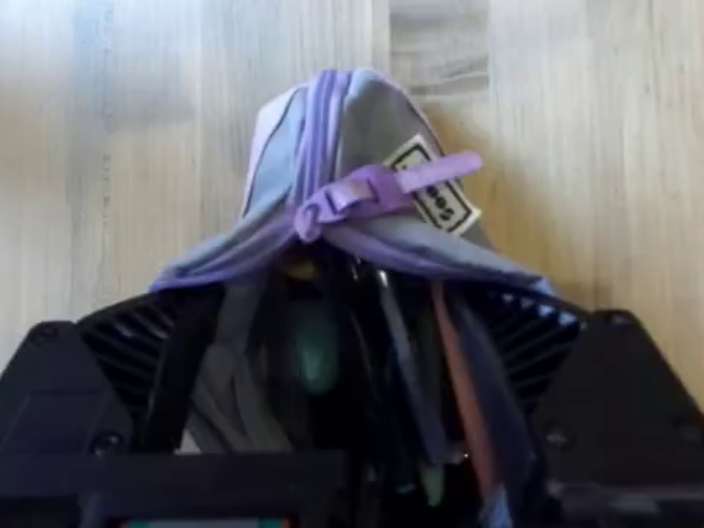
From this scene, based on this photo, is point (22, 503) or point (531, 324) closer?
point (22, 503)

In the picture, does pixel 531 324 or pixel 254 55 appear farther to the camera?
pixel 254 55

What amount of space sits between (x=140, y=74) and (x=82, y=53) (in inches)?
1.26

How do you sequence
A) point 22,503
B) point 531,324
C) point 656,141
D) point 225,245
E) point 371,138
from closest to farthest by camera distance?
point 22,503 < point 531,324 < point 225,245 < point 371,138 < point 656,141

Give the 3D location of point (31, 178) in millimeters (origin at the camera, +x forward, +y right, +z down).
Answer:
(261, -160, -43)

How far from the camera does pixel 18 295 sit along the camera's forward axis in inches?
10.14

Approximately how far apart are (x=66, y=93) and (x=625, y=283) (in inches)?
11.22

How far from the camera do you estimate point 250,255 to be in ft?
0.652

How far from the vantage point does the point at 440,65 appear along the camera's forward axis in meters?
0.258

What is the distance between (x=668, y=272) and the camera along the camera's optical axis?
0.825 ft

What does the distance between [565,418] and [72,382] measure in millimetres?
112

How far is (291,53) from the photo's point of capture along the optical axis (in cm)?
26.0

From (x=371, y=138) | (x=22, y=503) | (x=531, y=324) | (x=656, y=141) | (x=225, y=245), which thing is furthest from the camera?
(x=656, y=141)

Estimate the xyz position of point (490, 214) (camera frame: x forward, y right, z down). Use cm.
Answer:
(25.4, 6.5, -2.3)

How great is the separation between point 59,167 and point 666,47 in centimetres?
29.8

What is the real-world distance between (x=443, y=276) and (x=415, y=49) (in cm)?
12.4

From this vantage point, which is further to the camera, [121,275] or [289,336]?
[121,275]

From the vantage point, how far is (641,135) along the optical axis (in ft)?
0.835

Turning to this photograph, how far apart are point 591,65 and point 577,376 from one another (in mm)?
185

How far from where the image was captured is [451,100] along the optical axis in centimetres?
25.8

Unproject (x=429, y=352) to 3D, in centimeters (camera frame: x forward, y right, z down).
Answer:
(21.1, 3.0, 3.5)

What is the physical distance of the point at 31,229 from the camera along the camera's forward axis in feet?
0.851

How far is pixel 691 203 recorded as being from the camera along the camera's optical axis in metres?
0.253
